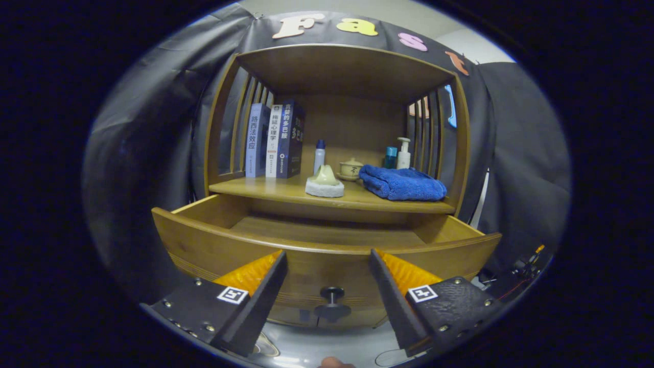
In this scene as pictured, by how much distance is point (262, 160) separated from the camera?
0.47m

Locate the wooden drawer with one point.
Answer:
(214,239)

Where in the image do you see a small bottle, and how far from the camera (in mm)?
(320, 156), 527 mm

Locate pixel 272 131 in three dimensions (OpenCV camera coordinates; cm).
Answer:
(-17.7, -20.5, 45.2)

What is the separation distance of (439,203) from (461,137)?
7.39 inches

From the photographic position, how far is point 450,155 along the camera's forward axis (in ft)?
2.20

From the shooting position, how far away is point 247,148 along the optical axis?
0.43 metres

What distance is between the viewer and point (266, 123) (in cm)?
45.9

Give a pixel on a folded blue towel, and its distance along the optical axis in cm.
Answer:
(403, 184), 31.7 cm

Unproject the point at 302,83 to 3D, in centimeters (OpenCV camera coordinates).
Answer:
(-10.4, -43.9, 46.8)

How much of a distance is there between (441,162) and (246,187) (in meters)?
0.49

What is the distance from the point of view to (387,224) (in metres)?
0.49

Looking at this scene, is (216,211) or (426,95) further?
(426,95)

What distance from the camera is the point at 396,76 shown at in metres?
0.35

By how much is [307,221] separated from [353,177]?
21.2 centimetres

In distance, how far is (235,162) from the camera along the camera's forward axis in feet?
1.32

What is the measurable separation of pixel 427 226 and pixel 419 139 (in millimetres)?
331

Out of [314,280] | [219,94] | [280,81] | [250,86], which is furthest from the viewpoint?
[280,81]

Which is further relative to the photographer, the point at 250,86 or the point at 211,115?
the point at 250,86

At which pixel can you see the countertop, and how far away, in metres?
(286, 191), 0.329 metres

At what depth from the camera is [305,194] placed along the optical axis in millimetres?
313

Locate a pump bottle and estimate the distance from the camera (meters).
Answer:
[403, 153], 0.534 meters

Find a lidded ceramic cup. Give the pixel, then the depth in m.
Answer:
[351, 168], 0.521 m
